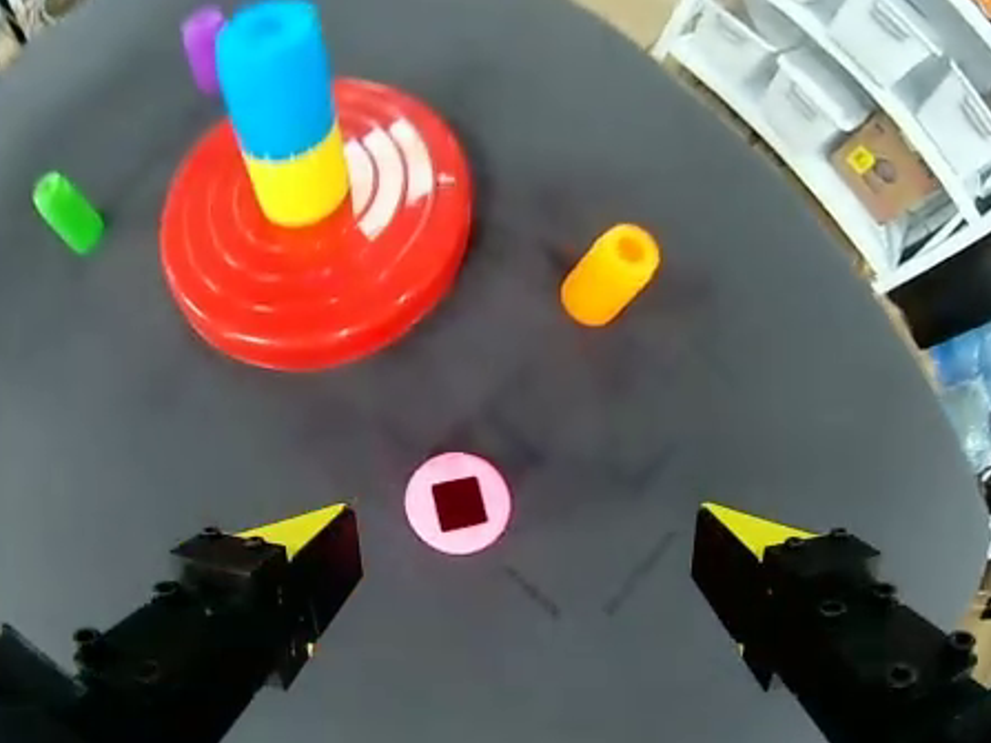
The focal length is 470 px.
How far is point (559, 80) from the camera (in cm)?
29.0
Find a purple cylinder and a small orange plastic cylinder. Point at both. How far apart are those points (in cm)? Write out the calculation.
Purple cylinder: at (202, 25), depth ≈ 18.8 cm
Small orange plastic cylinder: at (617, 269), depth ≈ 19.2 cm
Gap in the image plane ≈ 31.1 cm
Depth gap = 19.2 − 18.8 = 0.4 cm
Distance = √(gap in the image plane² + depth gap²) = √(31.1² + 0.4²) = 31.1 cm
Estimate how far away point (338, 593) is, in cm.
8.9
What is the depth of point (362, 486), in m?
0.189
